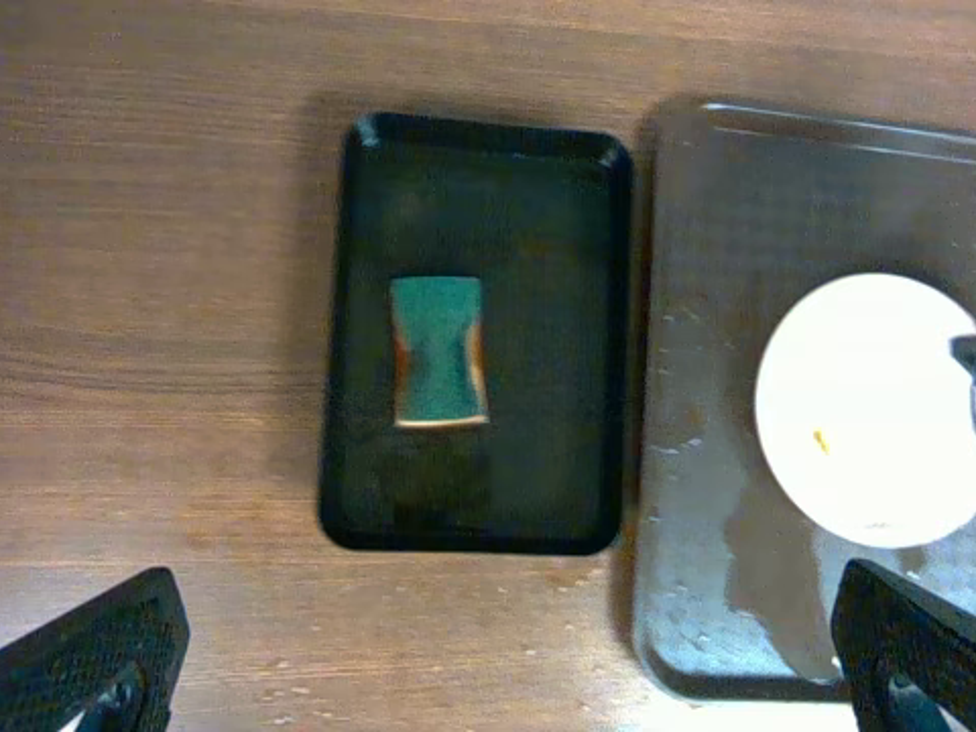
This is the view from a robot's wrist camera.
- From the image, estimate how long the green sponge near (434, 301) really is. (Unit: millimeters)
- 95 millimeters.
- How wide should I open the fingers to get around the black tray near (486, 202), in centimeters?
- 20.0 centimeters.
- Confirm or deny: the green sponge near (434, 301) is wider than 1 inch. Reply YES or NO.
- YES.
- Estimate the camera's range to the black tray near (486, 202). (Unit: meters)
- 0.458 meters.
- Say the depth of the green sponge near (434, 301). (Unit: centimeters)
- 41.9 centimeters.
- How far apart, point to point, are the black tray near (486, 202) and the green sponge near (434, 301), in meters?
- 0.088 meters.
